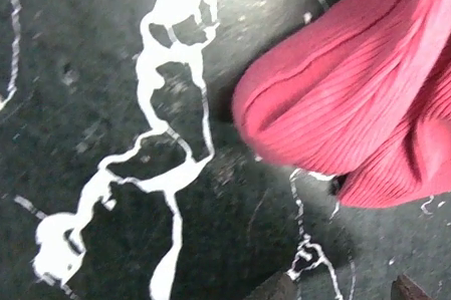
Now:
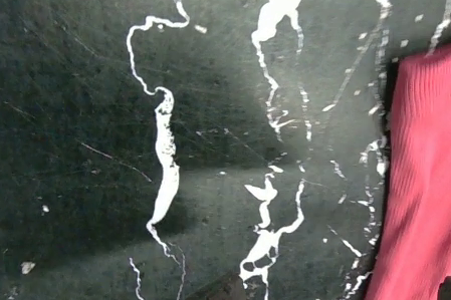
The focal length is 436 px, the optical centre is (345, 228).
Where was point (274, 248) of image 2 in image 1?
[208, 3]
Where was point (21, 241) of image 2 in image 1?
out of view
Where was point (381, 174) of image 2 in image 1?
out of view
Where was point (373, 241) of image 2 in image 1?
hidden
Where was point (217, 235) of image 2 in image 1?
out of view
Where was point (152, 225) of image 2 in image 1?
out of view
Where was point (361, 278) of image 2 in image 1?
hidden
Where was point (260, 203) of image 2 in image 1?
out of view
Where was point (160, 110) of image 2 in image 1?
out of view
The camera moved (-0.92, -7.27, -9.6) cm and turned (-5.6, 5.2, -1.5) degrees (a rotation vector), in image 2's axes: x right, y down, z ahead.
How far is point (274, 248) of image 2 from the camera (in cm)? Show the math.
In image 1: (208, 3)
Lens distortion: small
Without the rotation = (208, 3) rotated by (5.6, -5.2, 1.5) degrees = (160, -68)
Parallax in y = -68 - 248 = -316 px
Pixels from centre = -68 - 228 = -296 px
Depth = (focal length * move down - pixels from centre * move ahead) / parallax = (436 * (-7.27) - (-296) * (-9.6)) / (-316) = (-3169.72 - 2841.6) / (-316) = -6011.32 / (-316) = 19.0 cm
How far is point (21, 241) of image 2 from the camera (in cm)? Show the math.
In image 1: out of view, so can't triangulate
Estimated depth: about 13.4 cm
